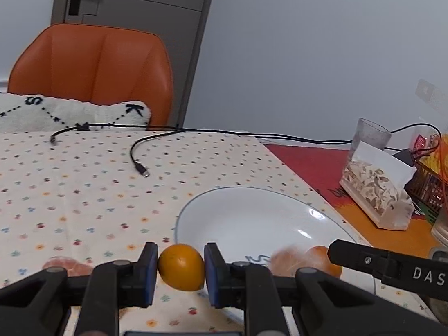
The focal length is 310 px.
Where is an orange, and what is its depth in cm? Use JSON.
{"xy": [180, 261], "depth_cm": 13.7}
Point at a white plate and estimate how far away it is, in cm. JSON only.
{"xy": [250, 222], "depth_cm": 33.3}
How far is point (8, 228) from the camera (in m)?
0.263
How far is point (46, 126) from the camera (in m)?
0.696
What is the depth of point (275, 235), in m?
0.328
